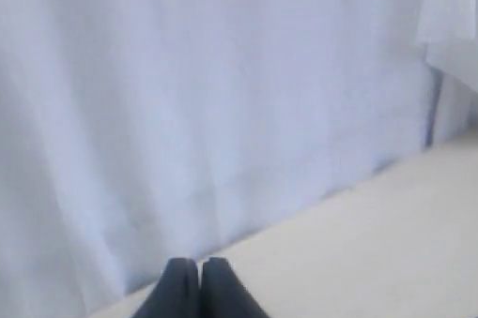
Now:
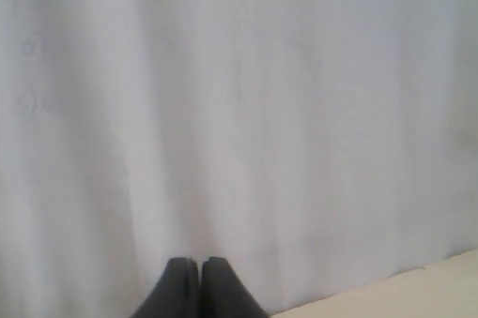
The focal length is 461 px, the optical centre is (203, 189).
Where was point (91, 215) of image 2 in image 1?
[2, 189]
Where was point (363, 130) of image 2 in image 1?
[298, 57]
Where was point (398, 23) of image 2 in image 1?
out of view
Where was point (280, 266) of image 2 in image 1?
[216, 207]
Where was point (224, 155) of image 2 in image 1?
[149, 102]
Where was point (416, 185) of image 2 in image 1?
[349, 107]
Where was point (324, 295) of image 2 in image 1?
[260, 227]
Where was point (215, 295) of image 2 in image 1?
on the gripper
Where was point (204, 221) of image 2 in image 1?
[133, 176]
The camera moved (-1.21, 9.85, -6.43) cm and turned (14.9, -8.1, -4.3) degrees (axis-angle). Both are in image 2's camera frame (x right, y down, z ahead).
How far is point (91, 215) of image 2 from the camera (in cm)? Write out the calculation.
In image 1: (2, 189)
Lens distortion: small
With the camera's turn undone = (2, 189) rotated by (-14.9, 8.1, 4.3) degrees = (67, 296)
Parallax in y = 296 - 215 = 81 px
Pixels from centre = 296 - 189 = 107 px
Depth = (focal length * move down - pixels from centre * move ahead) / parallax = (461 * 9.85 - 107 * (-6.43)) / 81 = (4540.85 - (-688.01)) / 81 = 5228.86 / 81 = 64.6 cm
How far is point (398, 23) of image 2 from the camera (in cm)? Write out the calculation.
In image 1: out of view, so can't triangulate
Depth by eye ~ 78.6 cm
